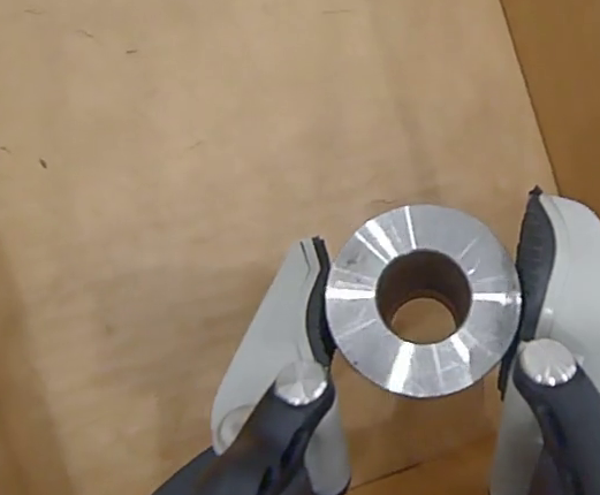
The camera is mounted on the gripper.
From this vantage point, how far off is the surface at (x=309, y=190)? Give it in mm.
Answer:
179 mm.
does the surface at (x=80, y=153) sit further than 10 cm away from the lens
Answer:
yes
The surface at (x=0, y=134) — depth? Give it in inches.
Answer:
Roughly 7 in.
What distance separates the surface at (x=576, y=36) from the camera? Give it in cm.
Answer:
About 14 cm.
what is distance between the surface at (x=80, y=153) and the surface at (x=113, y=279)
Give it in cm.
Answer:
Just about 4 cm.
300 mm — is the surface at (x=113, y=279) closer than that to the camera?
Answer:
yes
